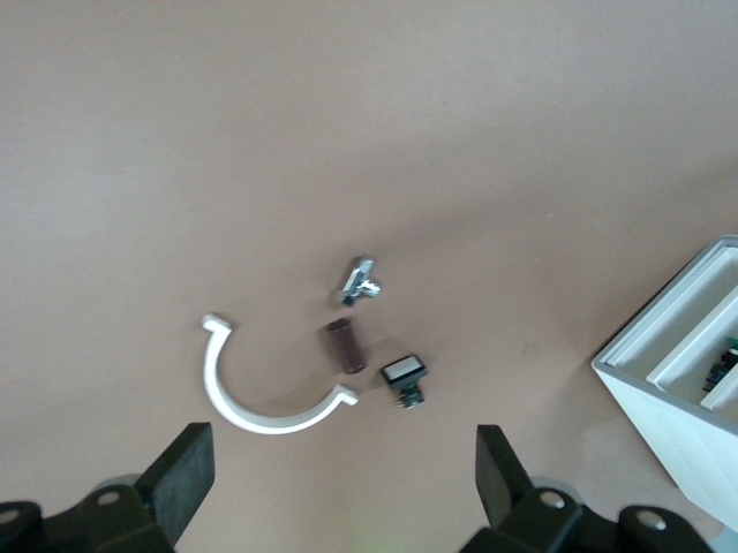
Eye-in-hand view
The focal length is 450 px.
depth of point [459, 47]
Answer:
49.8 centimetres
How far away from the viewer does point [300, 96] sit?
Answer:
46.5 centimetres
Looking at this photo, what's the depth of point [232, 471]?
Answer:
53.7 centimetres
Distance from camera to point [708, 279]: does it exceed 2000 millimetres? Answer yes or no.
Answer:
No
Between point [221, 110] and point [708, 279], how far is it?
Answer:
69.6 centimetres
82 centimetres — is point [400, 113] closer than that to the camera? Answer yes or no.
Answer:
Yes
